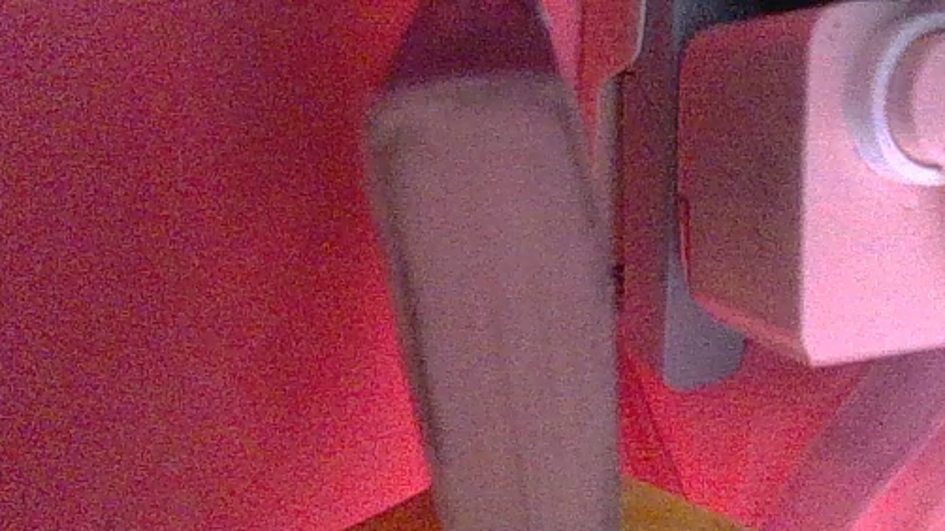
Operator: I need to know whether the book at (488, 302) is less than 0.045 metres from the hand's fingertips. (yes/no)
Robot: No.
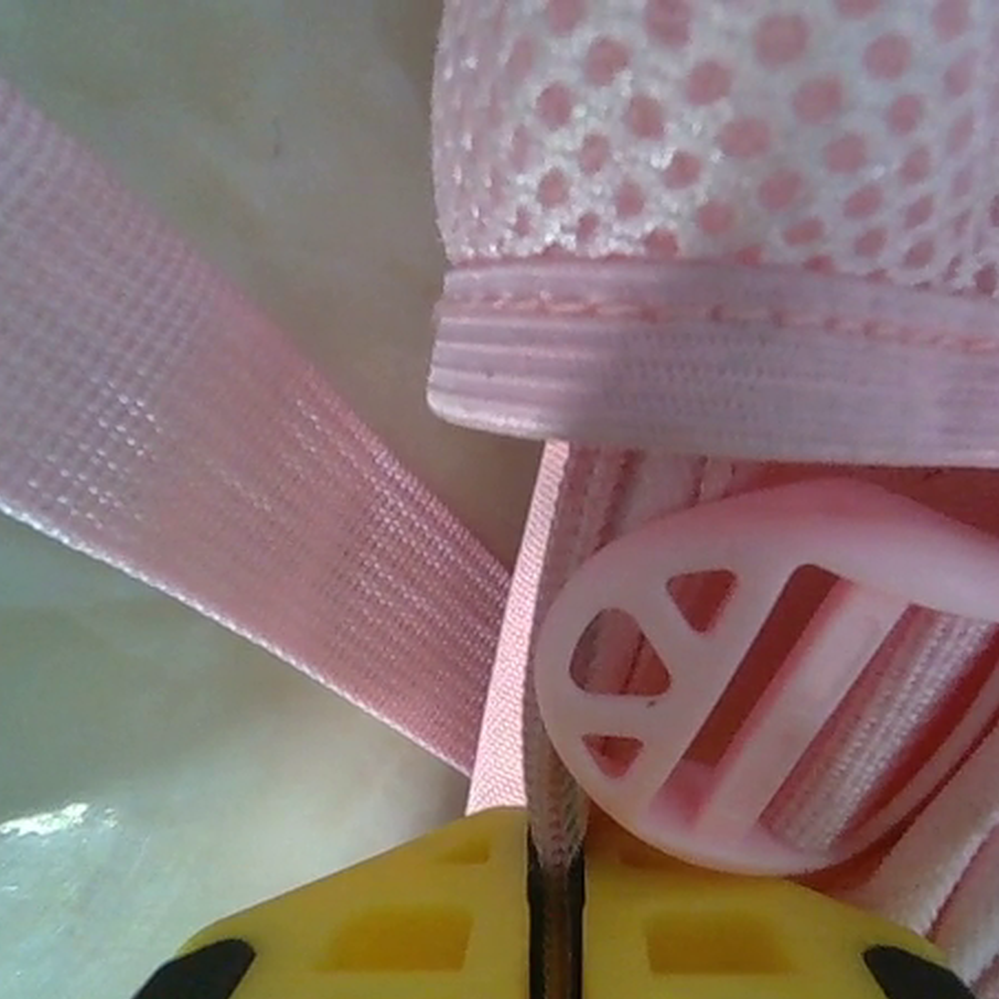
Operator: I need to know whether the pale pink plastic buckle at (788, 684) is less than 0.096 metres from the hand's fingertips. (yes/no)
Robot: Yes.
